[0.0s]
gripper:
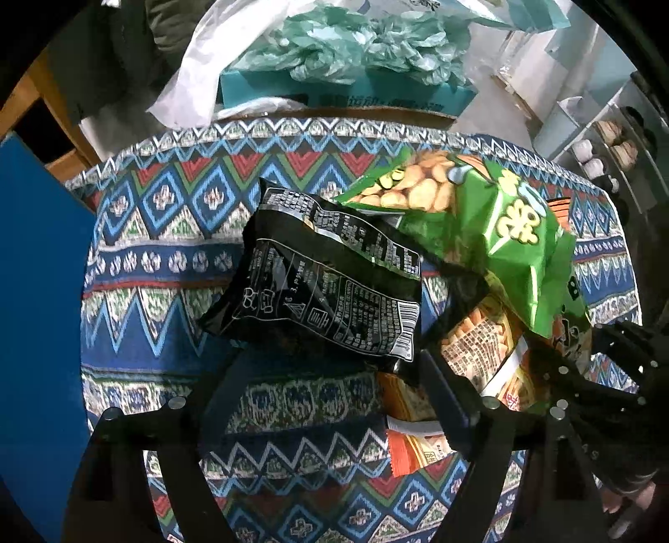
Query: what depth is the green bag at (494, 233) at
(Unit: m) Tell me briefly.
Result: 0.082 m or so.
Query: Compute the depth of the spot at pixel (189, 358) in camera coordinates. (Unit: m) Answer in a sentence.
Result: The camera is 0.114 m from the spot at pixel (189, 358).
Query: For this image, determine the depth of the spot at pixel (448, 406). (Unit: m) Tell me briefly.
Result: Maybe 0.074 m.
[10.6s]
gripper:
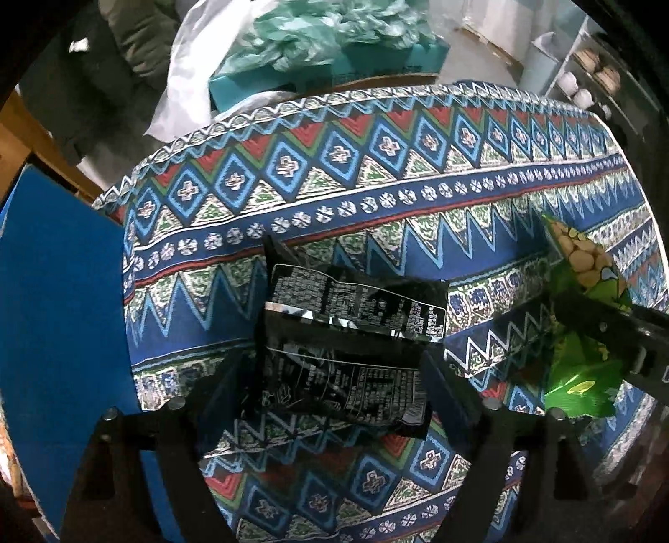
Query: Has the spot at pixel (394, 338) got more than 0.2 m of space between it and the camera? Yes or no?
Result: No.
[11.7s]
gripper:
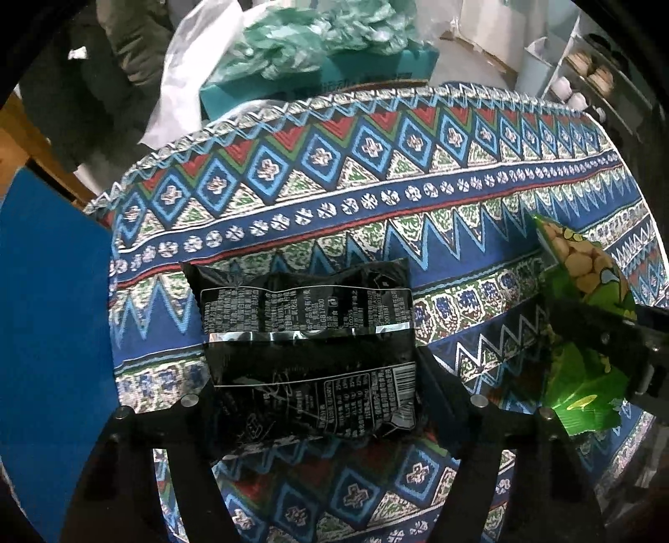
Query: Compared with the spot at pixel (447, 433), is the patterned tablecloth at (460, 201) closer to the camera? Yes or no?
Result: No.
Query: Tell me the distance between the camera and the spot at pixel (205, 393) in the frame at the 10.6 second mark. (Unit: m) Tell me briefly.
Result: Looks like 0.074 m.
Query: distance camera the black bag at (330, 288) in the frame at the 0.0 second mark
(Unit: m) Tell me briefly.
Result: 0.094 m or so.
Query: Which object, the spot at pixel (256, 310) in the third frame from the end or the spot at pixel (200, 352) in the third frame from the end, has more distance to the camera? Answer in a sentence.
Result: The spot at pixel (200, 352) in the third frame from the end sits farther back.
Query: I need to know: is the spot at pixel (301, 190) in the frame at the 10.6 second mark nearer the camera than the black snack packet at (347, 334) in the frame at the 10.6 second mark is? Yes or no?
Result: No.
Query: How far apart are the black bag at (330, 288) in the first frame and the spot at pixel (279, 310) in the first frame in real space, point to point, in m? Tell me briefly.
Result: About 0.020 m, straight-line.
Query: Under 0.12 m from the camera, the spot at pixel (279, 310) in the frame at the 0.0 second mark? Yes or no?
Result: Yes.
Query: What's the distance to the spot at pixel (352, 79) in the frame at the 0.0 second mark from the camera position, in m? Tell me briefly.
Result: 0.180 m from the camera.
